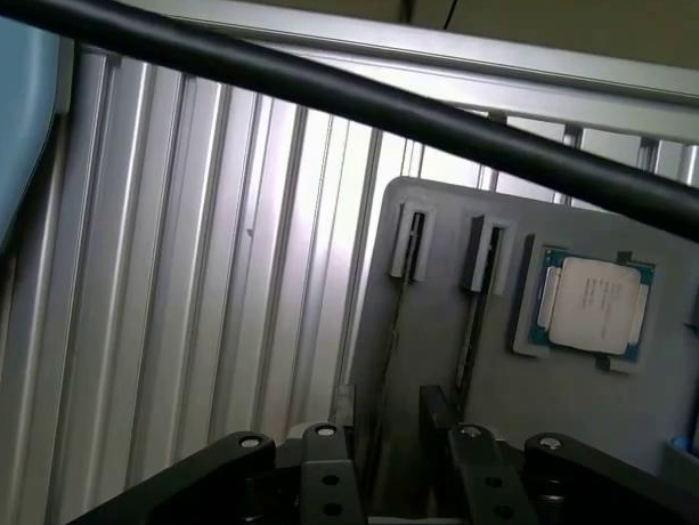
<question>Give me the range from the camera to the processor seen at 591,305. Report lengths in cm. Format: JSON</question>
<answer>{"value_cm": 20.9}</answer>
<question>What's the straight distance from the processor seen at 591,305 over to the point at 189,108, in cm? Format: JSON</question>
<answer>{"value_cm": 22.1}</answer>
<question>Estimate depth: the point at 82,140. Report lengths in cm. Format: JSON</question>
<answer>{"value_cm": 23.0}</answer>
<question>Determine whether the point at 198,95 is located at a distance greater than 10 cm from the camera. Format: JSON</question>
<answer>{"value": true}</answer>
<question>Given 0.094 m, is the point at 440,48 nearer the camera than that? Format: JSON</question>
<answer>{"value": false}</answer>
